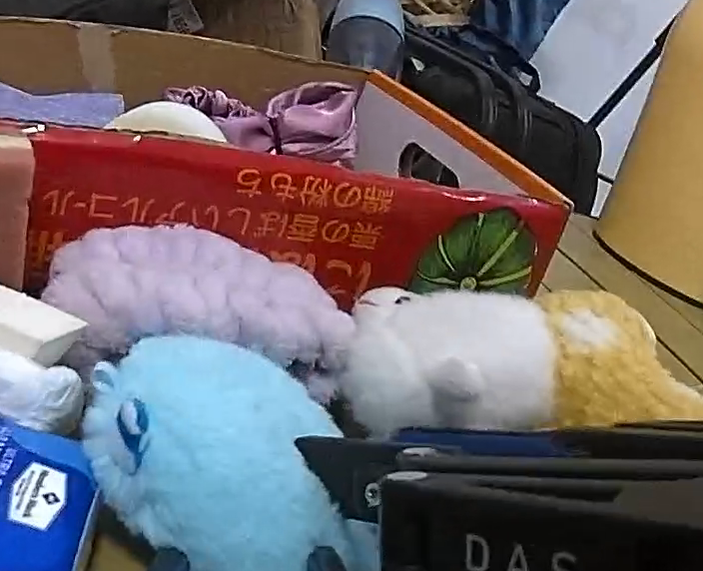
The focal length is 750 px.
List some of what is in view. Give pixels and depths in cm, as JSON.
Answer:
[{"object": "white block", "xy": [5, 315], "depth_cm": 16.9}, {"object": "light blue plush", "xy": [215, 475], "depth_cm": 14.4}, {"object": "red cardboard box", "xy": [305, 206], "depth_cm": 25.4}]

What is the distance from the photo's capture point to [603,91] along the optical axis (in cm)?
125.2

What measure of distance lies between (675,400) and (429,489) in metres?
0.148

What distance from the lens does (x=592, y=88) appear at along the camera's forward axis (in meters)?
1.238

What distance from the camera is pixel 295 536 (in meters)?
0.142

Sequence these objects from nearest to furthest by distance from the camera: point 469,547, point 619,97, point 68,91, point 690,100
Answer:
point 469,547, point 68,91, point 690,100, point 619,97

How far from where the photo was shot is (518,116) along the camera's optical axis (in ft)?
1.805

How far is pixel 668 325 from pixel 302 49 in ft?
1.256

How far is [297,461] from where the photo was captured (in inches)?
6.08

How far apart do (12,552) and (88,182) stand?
0.131m

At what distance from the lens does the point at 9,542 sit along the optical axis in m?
0.124

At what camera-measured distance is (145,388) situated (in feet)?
0.517

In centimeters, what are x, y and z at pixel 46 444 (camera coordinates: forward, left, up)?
(15.3, 6.7, -3.5)

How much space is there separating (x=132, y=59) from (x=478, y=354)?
303 mm

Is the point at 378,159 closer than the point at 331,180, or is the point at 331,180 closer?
the point at 331,180

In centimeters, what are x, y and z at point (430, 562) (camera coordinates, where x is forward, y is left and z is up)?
(10.0, -1.2, -3.9)

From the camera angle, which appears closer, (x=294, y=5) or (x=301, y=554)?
(x=301, y=554)

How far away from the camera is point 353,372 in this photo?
22.1 centimetres
